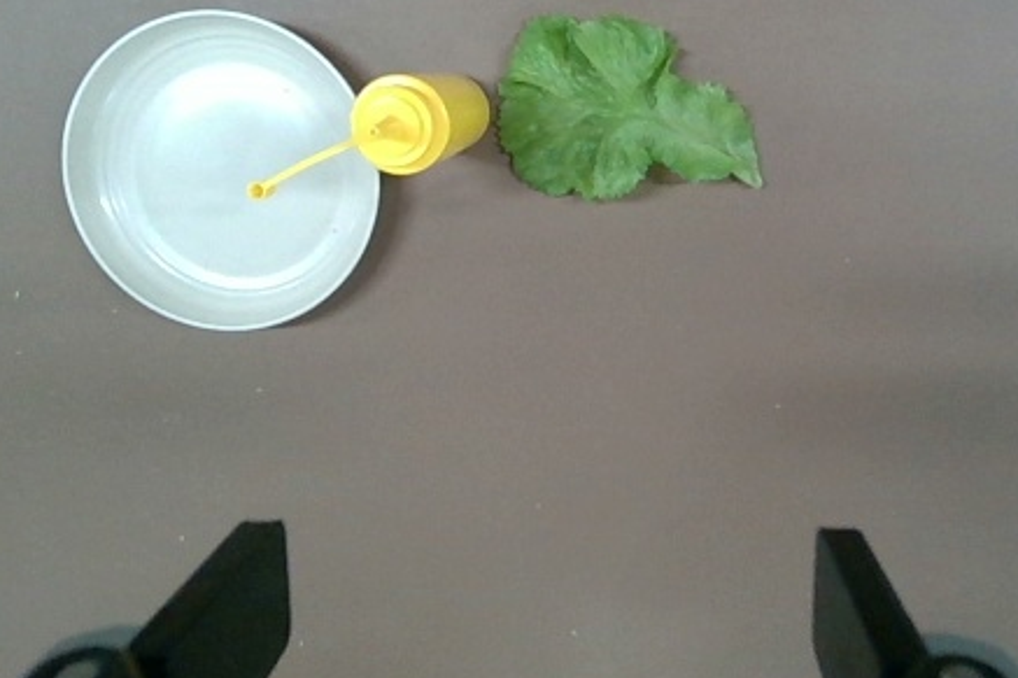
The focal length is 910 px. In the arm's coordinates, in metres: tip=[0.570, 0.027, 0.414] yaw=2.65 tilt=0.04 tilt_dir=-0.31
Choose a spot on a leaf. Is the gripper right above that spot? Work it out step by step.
Leaf: pixel (595, 101)
Spot straight below the gripper: (620, 234)
Offset right in the image ≈ -0.014 m
Offset up in the image ≈ 0.084 m
Image right, in the arm's axes = (cos(yaw), sin(yaw)) = (cos(2.65), sin(2.65)) = (-0.882, 0.472)
Image up, in the arm's axes = (-sin(yaw), cos(yaw)) = (-0.472, -0.882)
Move = offset right * image right + offset up * image up = -0.014 * (-0.882, 0.472) + 0.084 * (-0.472, -0.882) = (-0.027, -0.081) m
Goal = tip + move = (0.570, 0.027) + (-0.027, -0.081) = (0.543, -0.054) m
Length of the move = sqrt((-0.027)^2 + (-0.081)^2) = 0.085 m
Lined up (within 0.02 m)? 0.085 >= 0.02, so no
